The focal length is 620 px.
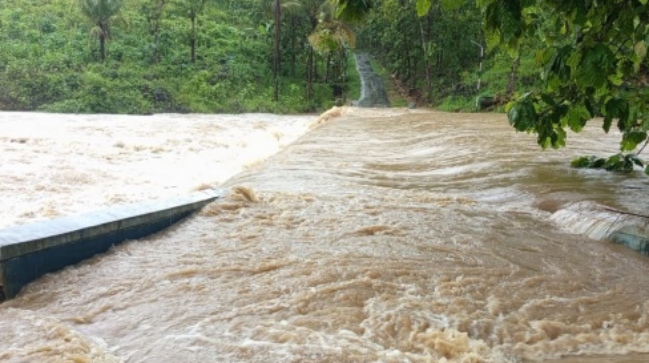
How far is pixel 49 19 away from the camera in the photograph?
39.0m

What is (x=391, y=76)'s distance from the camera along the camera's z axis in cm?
4929

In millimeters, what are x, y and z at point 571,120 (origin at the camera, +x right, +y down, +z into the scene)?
(1955, -484, 4870)

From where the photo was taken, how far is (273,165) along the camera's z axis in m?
11.7

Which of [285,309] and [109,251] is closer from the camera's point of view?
[285,309]

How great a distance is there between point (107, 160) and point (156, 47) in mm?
25768

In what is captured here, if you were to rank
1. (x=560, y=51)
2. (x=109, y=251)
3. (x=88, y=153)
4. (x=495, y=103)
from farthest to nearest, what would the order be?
(x=495, y=103)
(x=88, y=153)
(x=109, y=251)
(x=560, y=51)

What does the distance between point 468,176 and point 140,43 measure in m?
31.8

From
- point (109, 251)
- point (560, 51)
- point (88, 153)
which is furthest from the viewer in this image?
point (88, 153)

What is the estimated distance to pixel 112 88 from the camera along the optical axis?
3207cm

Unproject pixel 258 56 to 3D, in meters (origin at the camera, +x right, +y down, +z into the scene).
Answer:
(-4.30, -8.17, 40.95)

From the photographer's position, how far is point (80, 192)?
971 cm

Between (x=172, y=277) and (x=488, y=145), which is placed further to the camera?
(x=488, y=145)

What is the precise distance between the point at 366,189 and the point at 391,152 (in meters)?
5.17

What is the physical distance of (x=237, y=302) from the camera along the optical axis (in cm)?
465

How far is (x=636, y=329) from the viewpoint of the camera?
13.9 ft

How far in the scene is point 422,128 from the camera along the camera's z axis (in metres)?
19.9

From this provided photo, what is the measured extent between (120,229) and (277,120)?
2393cm

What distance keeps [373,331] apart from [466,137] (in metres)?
12.8

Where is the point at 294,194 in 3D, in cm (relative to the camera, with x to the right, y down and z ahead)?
(-41, 18, 851)

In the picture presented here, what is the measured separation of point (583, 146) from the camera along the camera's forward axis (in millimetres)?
14242

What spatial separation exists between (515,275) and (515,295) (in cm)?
50

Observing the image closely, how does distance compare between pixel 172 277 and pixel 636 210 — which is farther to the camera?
pixel 636 210
